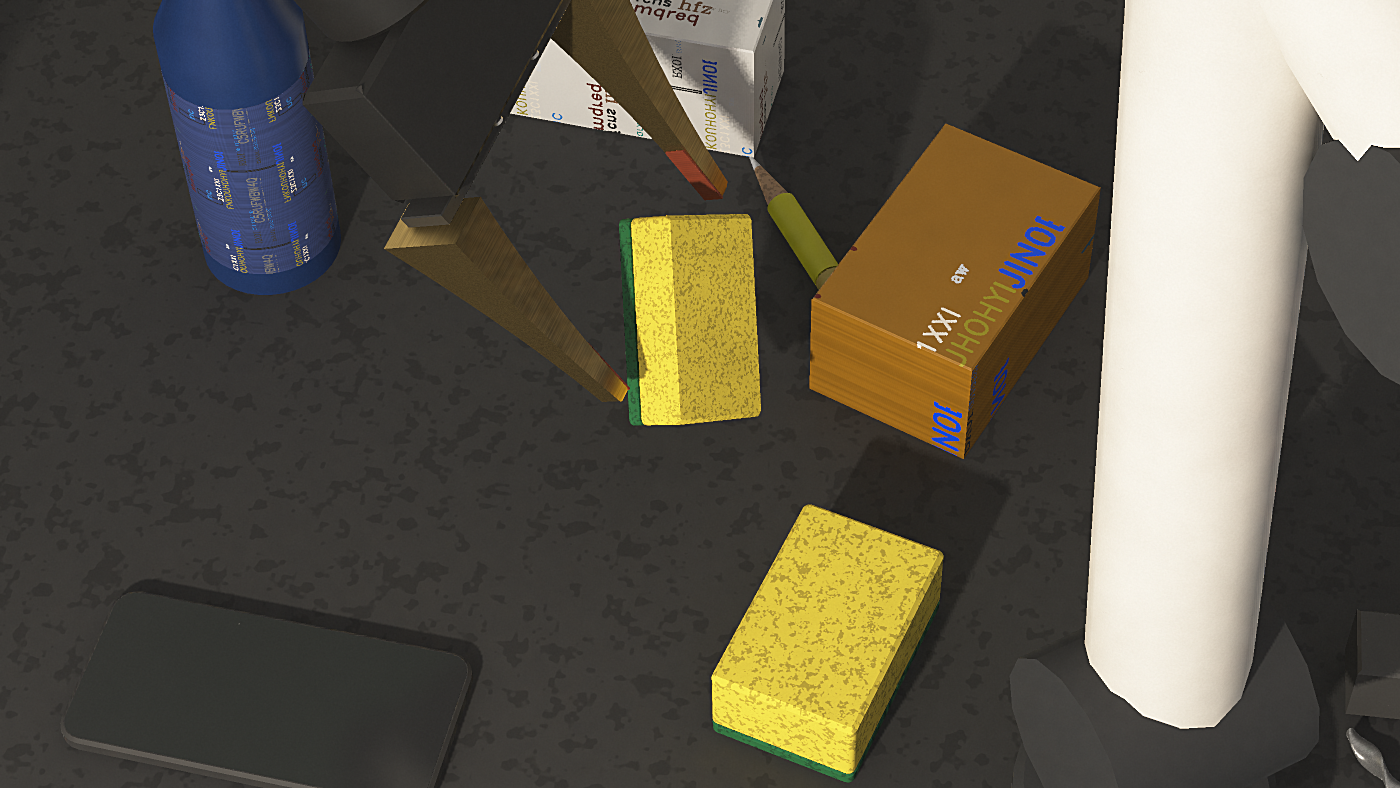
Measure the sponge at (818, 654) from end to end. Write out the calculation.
Physical size ≈ 10.4 cm
Edges: (770, 752), (880, 530)
Apparent size = √((880 - 770)² + (752 - 530)²) = 248 px
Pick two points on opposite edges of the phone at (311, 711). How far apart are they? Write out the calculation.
Physical size ≈ 16.0 cm
Edges: (84, 666), (453, 739)
Apparent size = √((453 - 84)² + (739 - 666)²) = 376 px
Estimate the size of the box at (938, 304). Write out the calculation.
Physical size ≈ 13.9 cm
Edges: (864, 413), (1037, 161)
Apparent size = √((1037 - 864)² + (413 - 161)²) = 306 px
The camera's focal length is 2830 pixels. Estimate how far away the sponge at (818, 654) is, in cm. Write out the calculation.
Distance from the camera = focal length × physical size / apparent size = 2830 × 10.4 / 248 = 118.7 cm
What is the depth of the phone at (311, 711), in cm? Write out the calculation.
Distance from the camera = focal length × physical size / apparent size = 2830 × 16.0 / 376 = 120.4 cm
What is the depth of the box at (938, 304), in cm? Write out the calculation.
Distance from the camera = focal length × physical size / apparent size = 2830 × 13.9 / 306 = 128.6 cm
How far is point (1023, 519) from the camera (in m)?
1.232
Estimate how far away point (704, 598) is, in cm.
120.9
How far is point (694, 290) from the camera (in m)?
1.171
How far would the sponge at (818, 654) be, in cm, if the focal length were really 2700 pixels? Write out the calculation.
Distance from the camera = focal length × physical size / apparent size = 2700 × 10.4 / 248 = 113.2 cm
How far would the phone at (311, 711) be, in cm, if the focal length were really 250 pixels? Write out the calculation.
Distance from the camera = focal length × physical size / apparent size = 250 × 16.0 / 376 = 10.6 cm
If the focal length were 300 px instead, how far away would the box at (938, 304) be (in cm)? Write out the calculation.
Distance from the camera = focal length × physical size / apparent size = 300 × 13.9 / 306 = 13.6 cm
